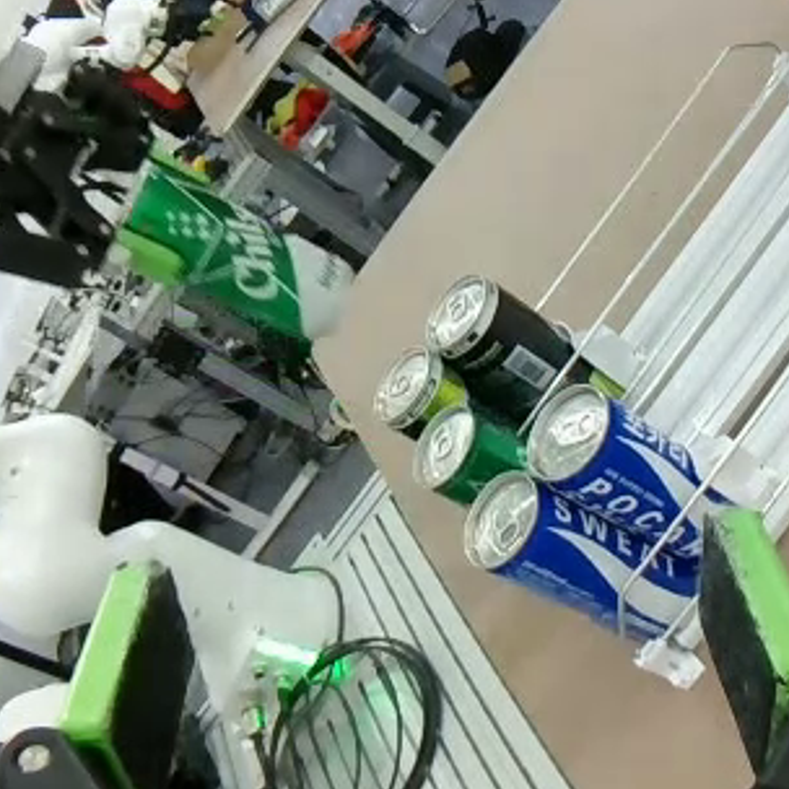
Tell me the width of the blue can @ [595, 455] in the real world. (Unit: inches) Answer: 1.9
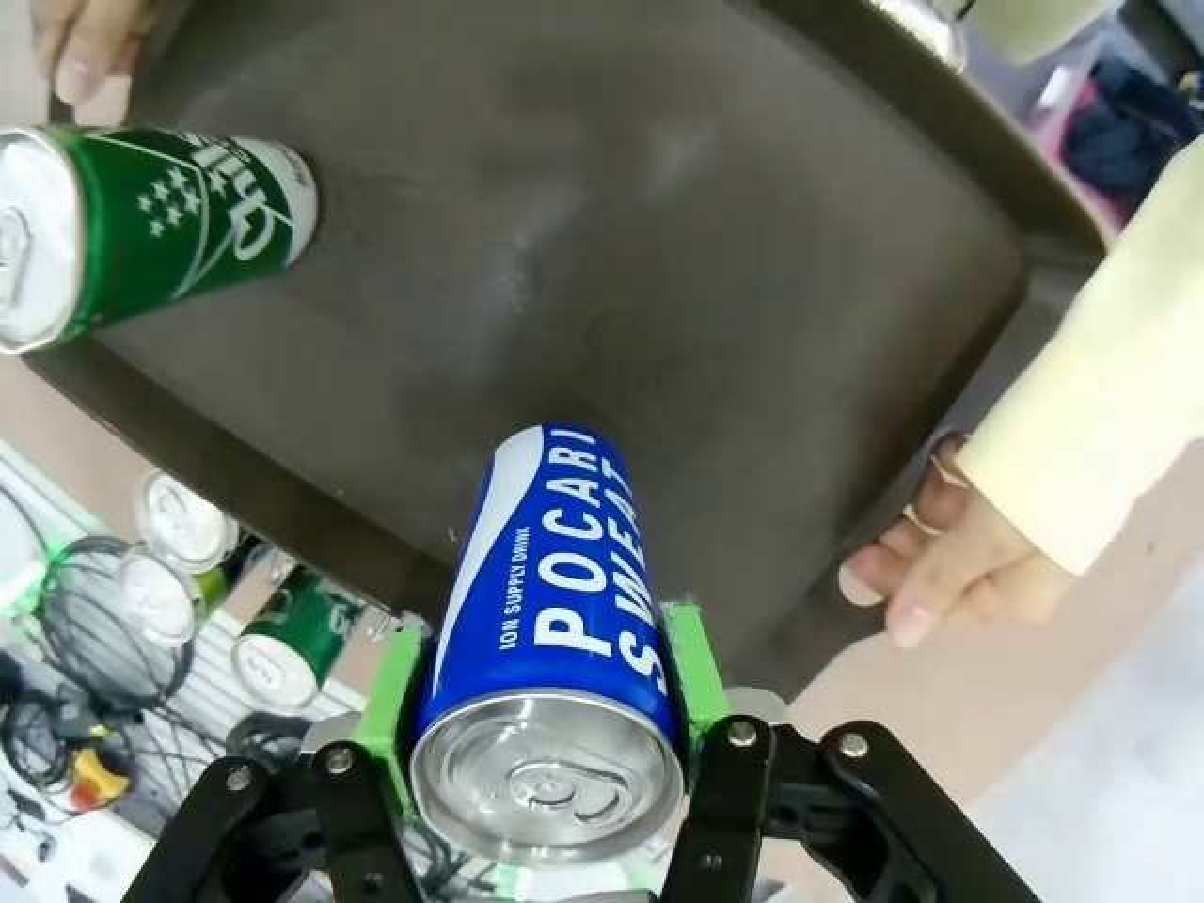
Tell me the width of the blue aluminium Pocari Sweat can @ [546, 762] in the real world. (Unit: inches) Answer: 1.7
